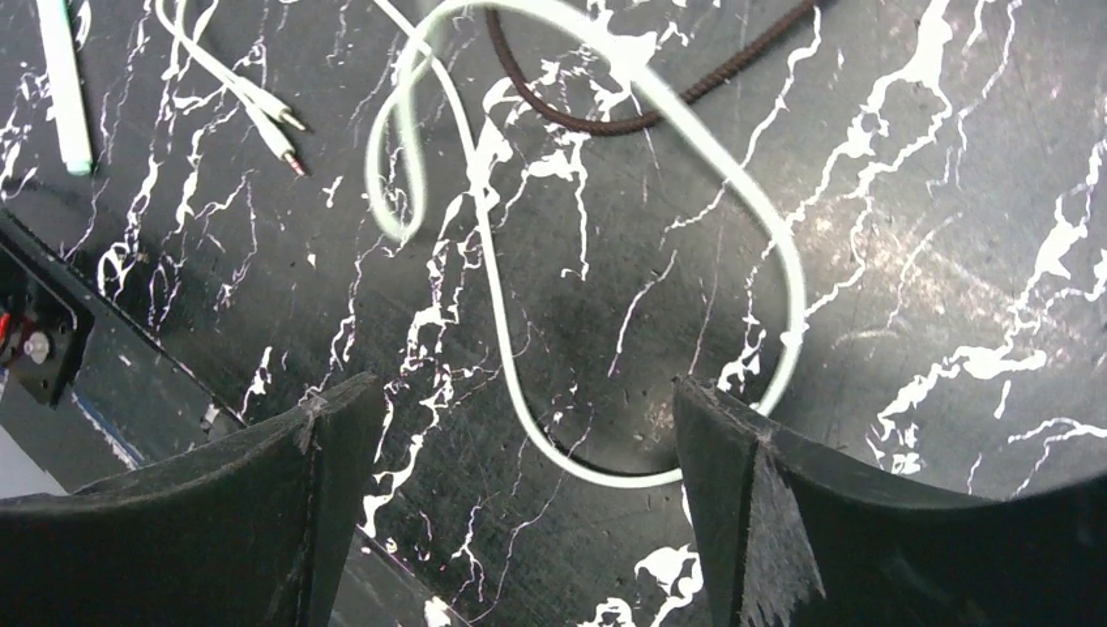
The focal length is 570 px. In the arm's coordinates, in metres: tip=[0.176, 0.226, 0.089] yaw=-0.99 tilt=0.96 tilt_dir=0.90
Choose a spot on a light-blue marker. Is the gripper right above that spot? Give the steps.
Light-blue marker: at (71, 123)
Where the gripper would land: (613, 366)
Gap right in the image: about -0.332 m
Gap up in the image: about 0.140 m
Image right, in the arm's axes = (cos(yaw), sin(yaw)) = (cos(-0.99), sin(-0.99)) = (0.549, -0.836)
Image up, in the arm's axes = (-sin(yaw), cos(yaw)) = (0.836, 0.549)
Move = gap right * image right + gap up * image up = -0.332 * (0.549, -0.836) + 0.140 * (0.836, 0.549) = (-0.065, 0.354) m
Goal = tip + move = (0.176, 0.226) + (-0.065, 0.354) = (0.111, 0.580) m
Distance to move = sqrt((-0.065)^2 + 0.354^2) = 0.360 m
Lined up (within 0.02 m)? 0.360 >= 0.02, so no
